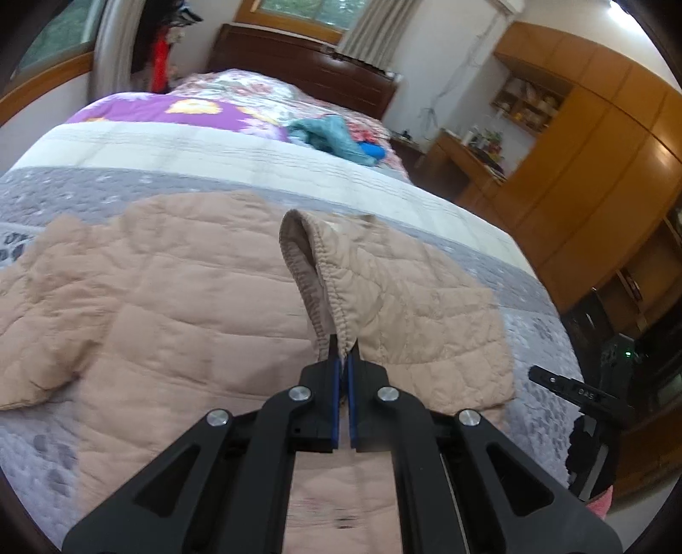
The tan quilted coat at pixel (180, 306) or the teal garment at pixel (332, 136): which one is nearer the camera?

The tan quilted coat

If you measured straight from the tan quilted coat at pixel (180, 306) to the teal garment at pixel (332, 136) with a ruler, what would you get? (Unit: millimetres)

Roughly 1165 millimeters

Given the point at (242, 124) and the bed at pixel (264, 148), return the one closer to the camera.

The bed at pixel (264, 148)

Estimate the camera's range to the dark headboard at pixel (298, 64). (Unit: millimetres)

Roughly 1714 millimeters

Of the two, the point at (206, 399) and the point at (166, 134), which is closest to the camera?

The point at (206, 399)

